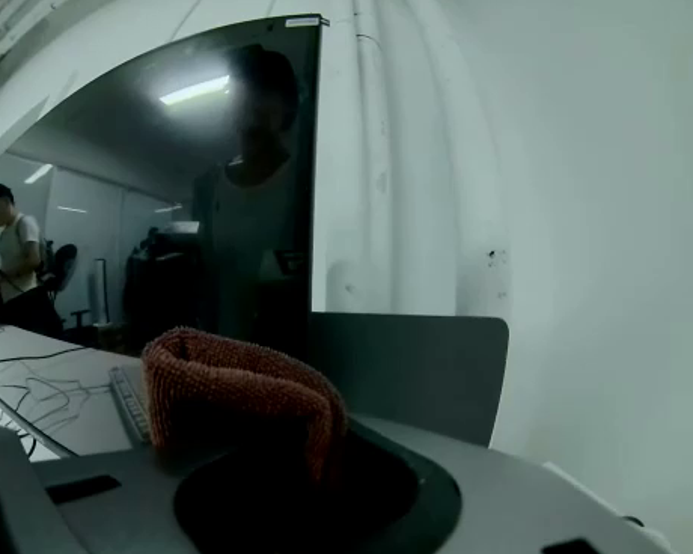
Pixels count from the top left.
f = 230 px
(1) Need the farther of the rust-red terry cloth at pixel column 247, row 399 and the spot at pixel column 443, row 142 from the camera.
Solution: the spot at pixel column 443, row 142
(2) is the spot at pixel column 375, row 279 closer than 500 millimeters to the camera
Solution: yes
(3) What depth does the camera see the spot at pixel column 485, row 265 at (millimetres)?
Solution: 294 millimeters
